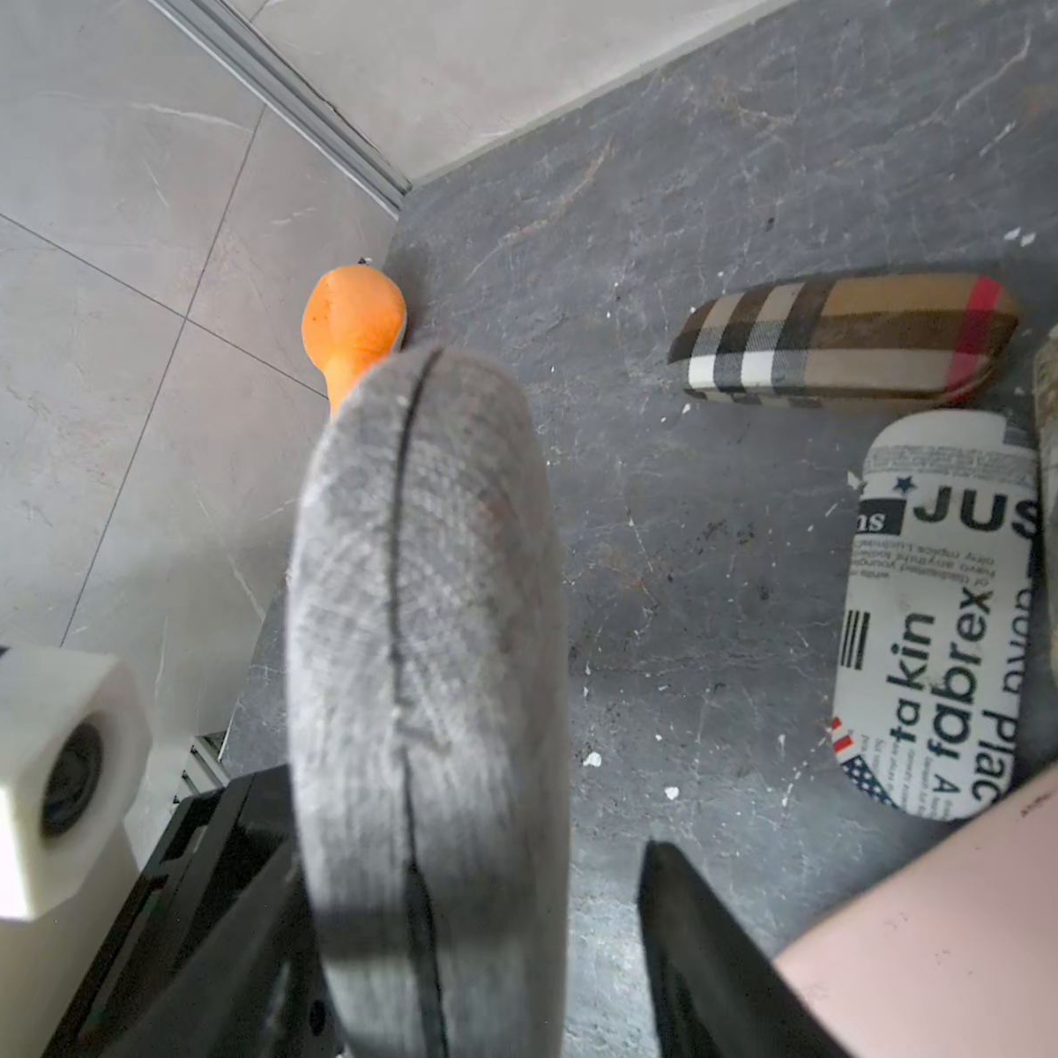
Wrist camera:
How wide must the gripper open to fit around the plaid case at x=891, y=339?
I'd put it at 6.0 centimetres.
